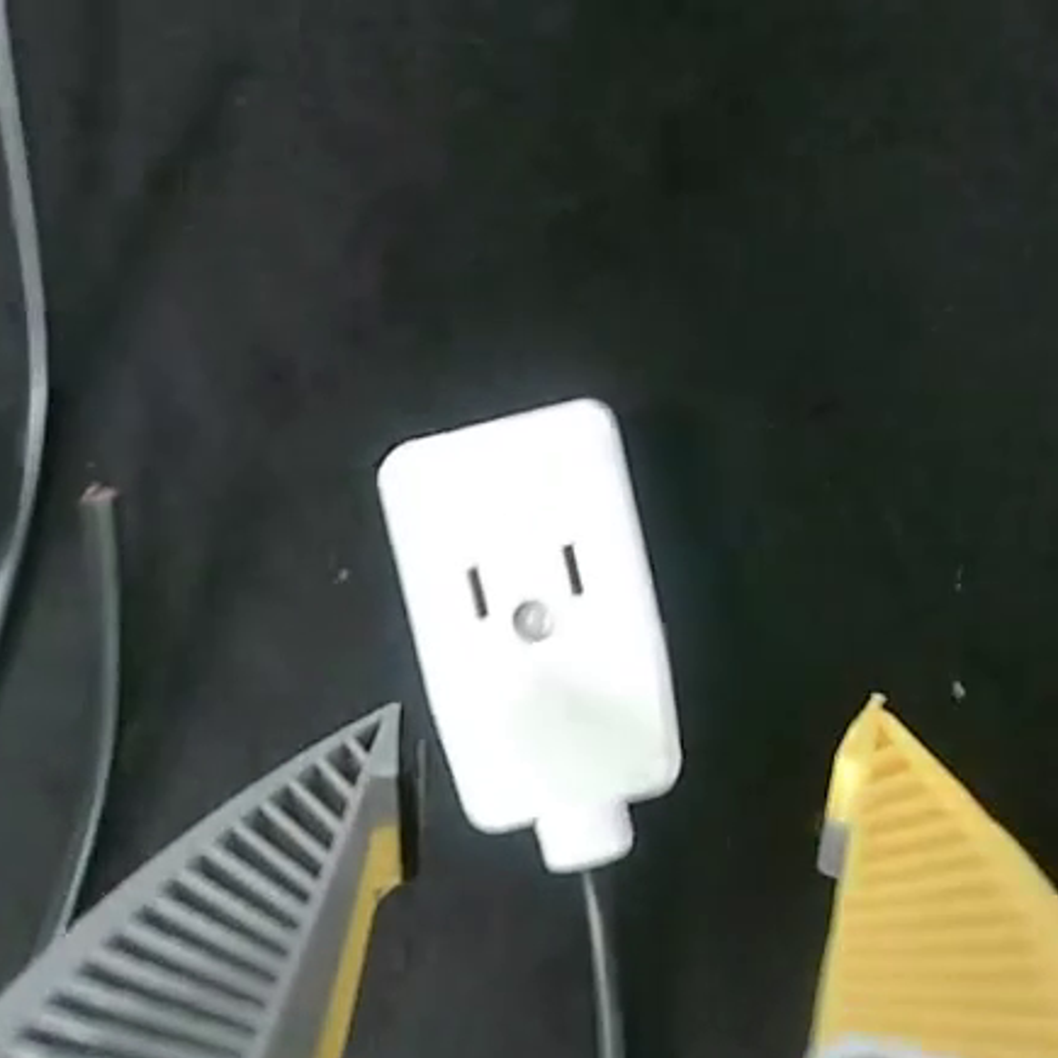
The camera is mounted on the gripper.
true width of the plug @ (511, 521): 0.030 m
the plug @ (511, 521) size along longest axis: 0.057 m
